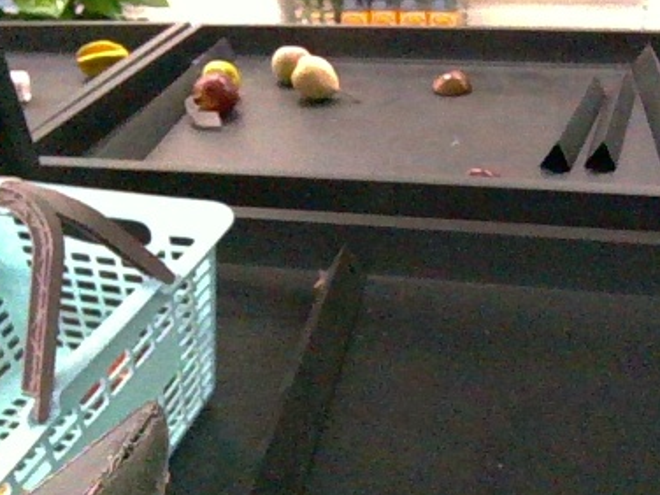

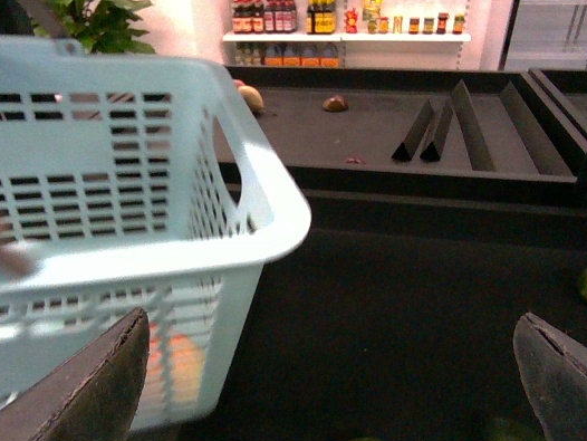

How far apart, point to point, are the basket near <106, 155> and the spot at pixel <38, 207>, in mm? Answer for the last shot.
89 mm
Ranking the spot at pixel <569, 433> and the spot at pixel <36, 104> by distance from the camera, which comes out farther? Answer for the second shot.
the spot at pixel <36, 104>
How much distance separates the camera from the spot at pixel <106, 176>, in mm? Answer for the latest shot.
425 mm
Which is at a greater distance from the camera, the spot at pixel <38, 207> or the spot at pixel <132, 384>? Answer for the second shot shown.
the spot at pixel <38, 207>
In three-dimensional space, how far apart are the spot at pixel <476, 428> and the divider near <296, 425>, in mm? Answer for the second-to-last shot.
172 mm
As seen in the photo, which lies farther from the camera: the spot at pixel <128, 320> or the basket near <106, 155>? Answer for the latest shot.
the basket near <106, 155>
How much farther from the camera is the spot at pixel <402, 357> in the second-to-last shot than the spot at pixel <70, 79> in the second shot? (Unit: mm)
364 mm
